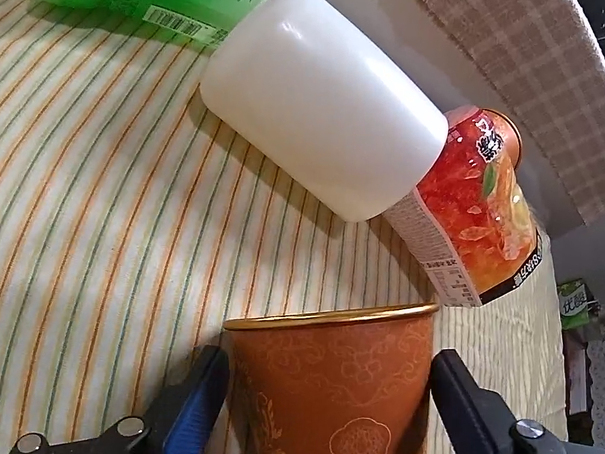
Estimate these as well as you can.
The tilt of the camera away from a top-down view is 44 degrees.
